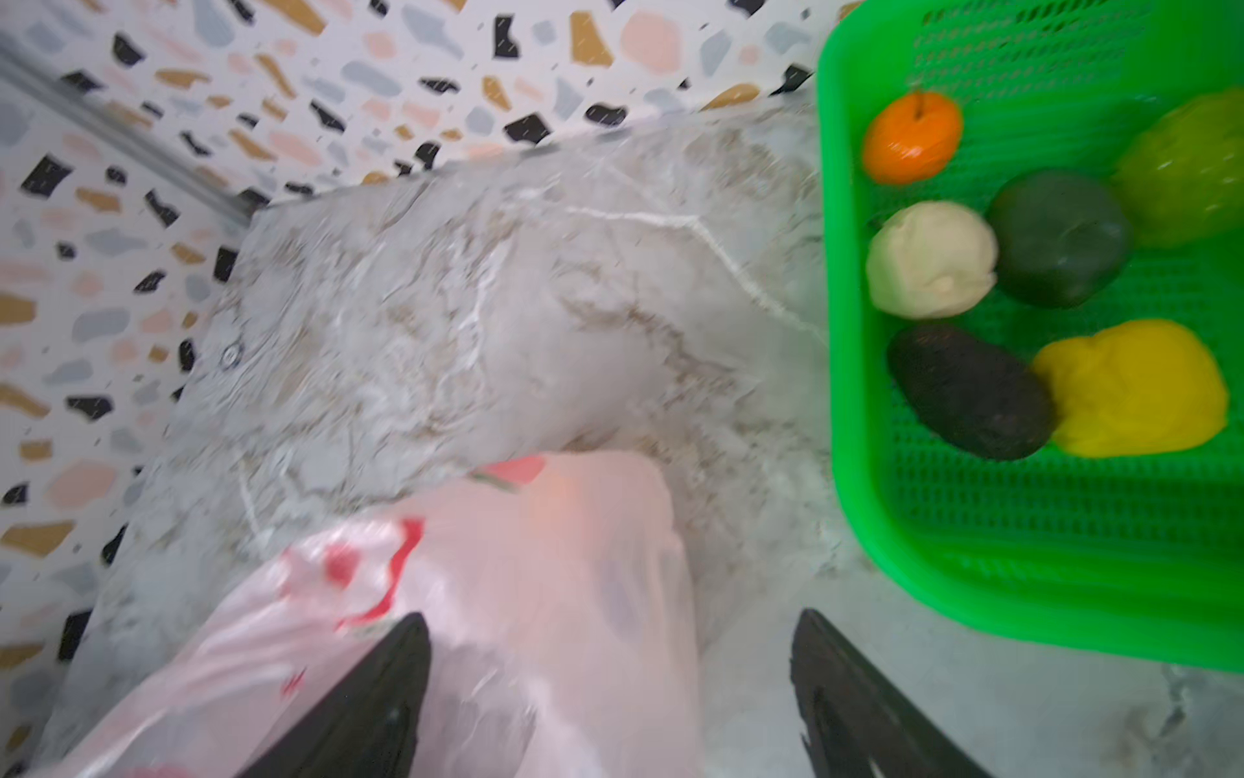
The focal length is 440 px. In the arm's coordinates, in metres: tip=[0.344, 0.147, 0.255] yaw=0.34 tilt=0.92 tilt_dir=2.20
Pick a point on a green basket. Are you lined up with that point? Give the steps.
Green basket: at (836, 336)
Spot straight below the gripper: (730, 595)
Error right in the image ~ 0.080 m
Error up in the image ~ 0.122 m
Image right, in the arm's axes = (cos(yaw), sin(yaw)) = (cos(0.34), sin(0.34)) = (0.943, 0.333)
Image up, in the arm's axes = (-sin(yaw), cos(yaw)) = (-0.333, 0.943)
Move = error right * image right + error up * image up = 0.080 * (0.943, 0.333) + 0.122 * (-0.333, 0.943) = (0.035, 0.142) m
Target = tip + move = (0.344, 0.147) + (0.035, 0.142) = (0.379, 0.289) m
Distance to move = sqrt(0.035**2 + 0.142**2) = 0.146 m
Lined up (within 0.02 m)? 0.146 >= 0.02, so no
